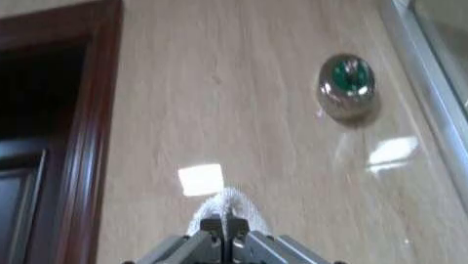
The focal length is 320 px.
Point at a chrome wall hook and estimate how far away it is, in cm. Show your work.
Location: (346, 84)
Edges: (317, 92), (374, 82)
Apparent size = sqrt((374 - 317)^2 + (92 - 82)^2) = 58 px
True size: about 8.7 cm
Depth = focal length * true size / apparent size = 320 * 8.7 / 58 = 48.0 cm
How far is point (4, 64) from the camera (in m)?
0.660
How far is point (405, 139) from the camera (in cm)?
47.9
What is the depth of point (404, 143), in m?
0.476
